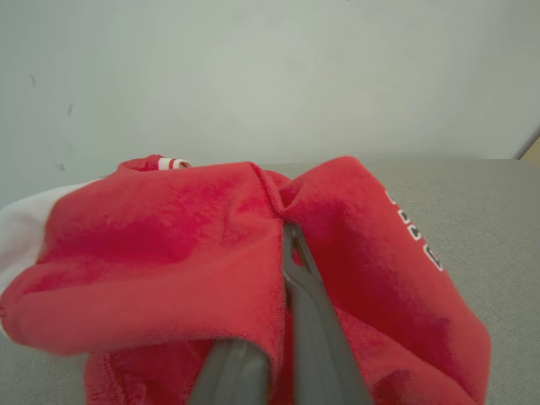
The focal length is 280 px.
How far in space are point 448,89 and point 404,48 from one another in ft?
0.48

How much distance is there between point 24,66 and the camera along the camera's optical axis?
1.106ft

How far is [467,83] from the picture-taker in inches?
19.96

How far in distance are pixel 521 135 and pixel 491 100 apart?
0.21 m

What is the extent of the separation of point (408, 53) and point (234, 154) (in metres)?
0.34

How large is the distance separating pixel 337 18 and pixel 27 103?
42.3 cm

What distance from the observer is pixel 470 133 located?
0.60 m

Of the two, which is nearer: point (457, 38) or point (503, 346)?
point (503, 346)

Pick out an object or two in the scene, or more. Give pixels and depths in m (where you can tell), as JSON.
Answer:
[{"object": "clothing", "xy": [156, 242]}, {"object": "seat", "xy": [522, 236], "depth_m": 0.289}]

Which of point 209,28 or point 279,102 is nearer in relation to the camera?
point 209,28

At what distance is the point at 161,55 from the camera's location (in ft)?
1.21

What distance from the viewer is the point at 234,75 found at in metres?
0.41

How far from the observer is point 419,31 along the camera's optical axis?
16.58 inches

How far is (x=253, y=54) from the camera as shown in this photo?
39.4cm

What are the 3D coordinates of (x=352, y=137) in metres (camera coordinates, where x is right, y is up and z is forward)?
(0.164, 0.128, 0.533)

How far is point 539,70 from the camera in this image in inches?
20.56

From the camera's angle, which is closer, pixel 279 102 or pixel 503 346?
pixel 503 346

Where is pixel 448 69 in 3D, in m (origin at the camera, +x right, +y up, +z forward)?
(0.323, 0.243, 0.478)
